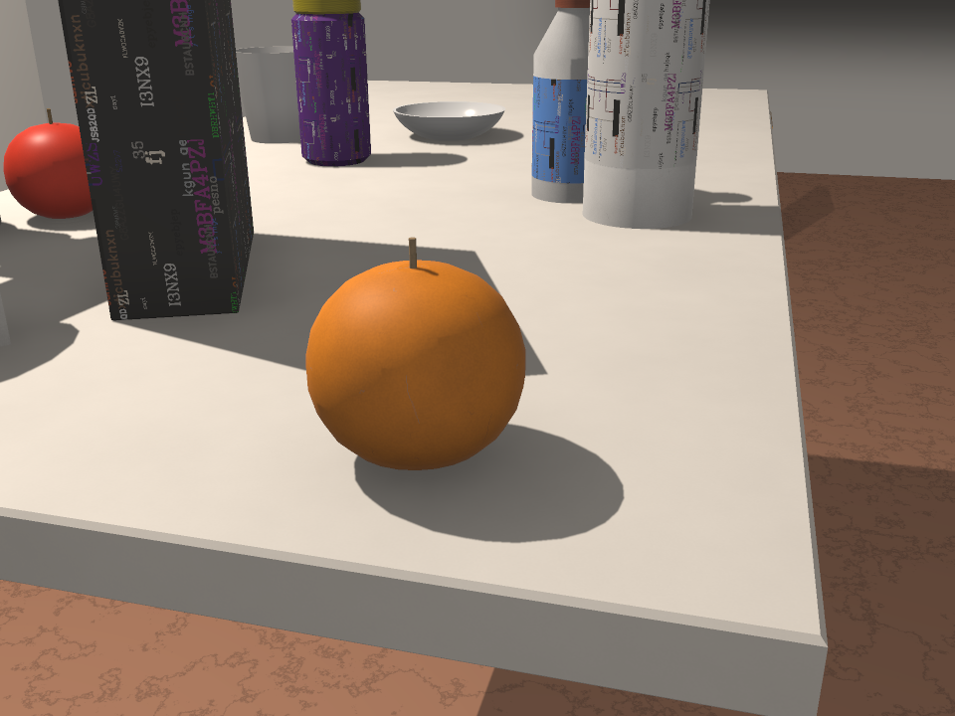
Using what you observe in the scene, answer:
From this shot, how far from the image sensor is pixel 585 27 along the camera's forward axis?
0.66m

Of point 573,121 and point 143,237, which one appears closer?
point 143,237

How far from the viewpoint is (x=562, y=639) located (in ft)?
0.89

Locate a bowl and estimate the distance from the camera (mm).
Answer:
(449, 125), 919 mm

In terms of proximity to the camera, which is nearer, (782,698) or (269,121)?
(782,698)

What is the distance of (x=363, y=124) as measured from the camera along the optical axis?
32.73 inches

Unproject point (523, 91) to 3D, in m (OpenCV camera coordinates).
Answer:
(0.064, -0.367, 1.307)

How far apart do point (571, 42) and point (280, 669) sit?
1.11 metres

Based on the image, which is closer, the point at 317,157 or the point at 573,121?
the point at 573,121

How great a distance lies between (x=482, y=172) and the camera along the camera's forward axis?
2.645ft

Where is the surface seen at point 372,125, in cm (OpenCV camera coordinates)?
(-11.6, -25.6, 104.3)

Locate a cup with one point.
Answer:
(269, 93)

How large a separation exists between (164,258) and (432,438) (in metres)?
0.23

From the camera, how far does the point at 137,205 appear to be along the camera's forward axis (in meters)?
0.46

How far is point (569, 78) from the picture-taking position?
2.186 ft

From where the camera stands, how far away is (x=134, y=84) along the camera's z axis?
43.5 centimetres

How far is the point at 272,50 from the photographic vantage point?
3.184 ft

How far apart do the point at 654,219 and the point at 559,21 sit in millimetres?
162

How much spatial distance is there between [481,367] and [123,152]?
243 millimetres
